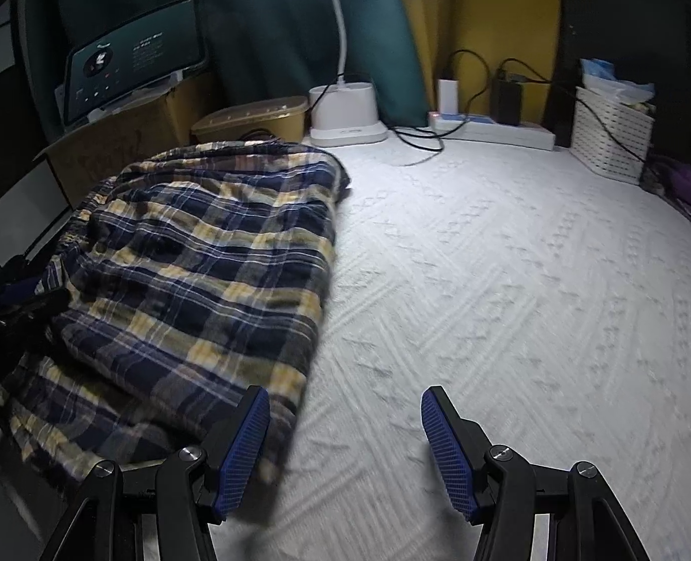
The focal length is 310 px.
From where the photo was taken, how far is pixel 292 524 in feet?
0.30

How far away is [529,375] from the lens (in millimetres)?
125

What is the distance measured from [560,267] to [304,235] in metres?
0.17

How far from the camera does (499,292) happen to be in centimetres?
16.3

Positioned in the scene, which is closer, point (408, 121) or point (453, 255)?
point (453, 255)

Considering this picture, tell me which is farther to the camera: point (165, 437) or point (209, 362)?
point (209, 362)

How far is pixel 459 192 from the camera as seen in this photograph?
0.25 m

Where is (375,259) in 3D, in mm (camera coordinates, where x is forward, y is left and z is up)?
(194, -18, 13)

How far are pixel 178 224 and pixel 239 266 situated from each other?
2.52 inches

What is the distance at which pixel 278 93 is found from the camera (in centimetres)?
41.0

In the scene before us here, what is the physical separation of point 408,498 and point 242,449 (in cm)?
6.5

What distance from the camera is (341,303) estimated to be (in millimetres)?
170

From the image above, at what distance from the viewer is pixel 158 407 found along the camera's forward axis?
10.6 centimetres

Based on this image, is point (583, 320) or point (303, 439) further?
point (583, 320)

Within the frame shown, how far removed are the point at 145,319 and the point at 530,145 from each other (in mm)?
459

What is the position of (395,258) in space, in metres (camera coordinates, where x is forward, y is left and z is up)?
(0.193, -0.031, 0.014)

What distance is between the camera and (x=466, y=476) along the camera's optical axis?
65 mm

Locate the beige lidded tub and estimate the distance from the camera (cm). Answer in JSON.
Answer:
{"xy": [253, 117], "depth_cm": 34.2}
